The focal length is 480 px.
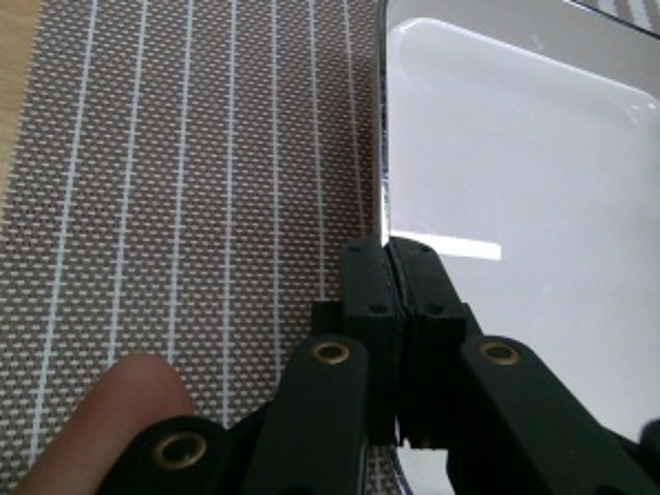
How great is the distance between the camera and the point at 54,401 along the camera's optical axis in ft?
0.337

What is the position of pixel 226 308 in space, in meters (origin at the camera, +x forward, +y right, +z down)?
(0.120, -0.026, 0.015)

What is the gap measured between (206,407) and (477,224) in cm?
8.4

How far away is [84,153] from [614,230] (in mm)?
161

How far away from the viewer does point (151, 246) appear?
0.389ft

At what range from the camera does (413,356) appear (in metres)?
0.077

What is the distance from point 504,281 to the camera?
128 millimetres

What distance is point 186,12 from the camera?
0.142 metres

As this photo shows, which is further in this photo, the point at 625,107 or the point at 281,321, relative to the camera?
the point at 625,107

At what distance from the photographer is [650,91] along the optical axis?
0.178 metres

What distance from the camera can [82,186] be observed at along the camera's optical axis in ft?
0.386

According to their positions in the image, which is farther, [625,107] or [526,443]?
[625,107]

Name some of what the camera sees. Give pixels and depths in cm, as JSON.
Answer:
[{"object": "white tray", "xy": [557, 239], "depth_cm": 14.4}]

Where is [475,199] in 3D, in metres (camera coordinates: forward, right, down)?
(0.134, 0.041, -0.013)

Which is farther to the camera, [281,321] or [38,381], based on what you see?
[281,321]

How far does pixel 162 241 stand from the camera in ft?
0.393

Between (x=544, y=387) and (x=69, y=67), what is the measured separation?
13.2 centimetres

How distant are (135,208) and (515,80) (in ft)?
0.420
